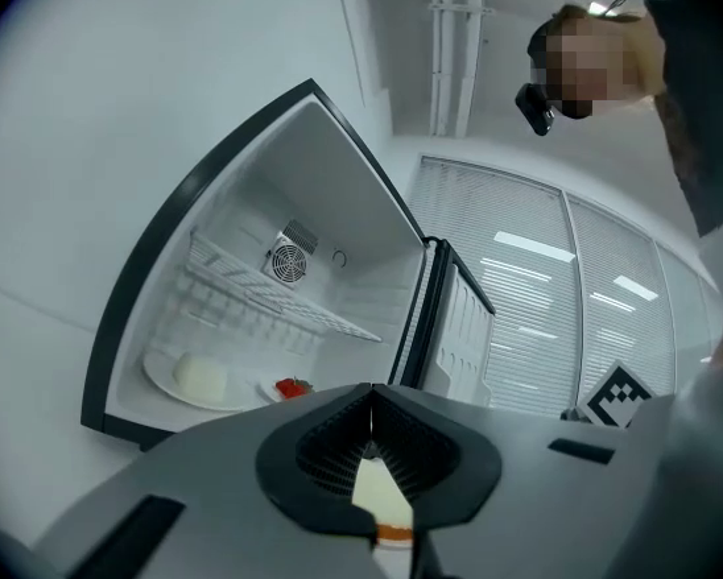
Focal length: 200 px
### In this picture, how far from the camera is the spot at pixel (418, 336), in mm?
373 mm

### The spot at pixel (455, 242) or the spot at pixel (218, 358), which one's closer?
the spot at pixel (218, 358)

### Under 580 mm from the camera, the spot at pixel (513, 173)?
no

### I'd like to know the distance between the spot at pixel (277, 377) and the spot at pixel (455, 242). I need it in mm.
1070 mm

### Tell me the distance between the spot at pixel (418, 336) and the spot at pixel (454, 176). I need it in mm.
1304 mm

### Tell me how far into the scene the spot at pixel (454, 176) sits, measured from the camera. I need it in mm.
1179 mm

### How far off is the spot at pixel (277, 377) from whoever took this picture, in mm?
411 mm

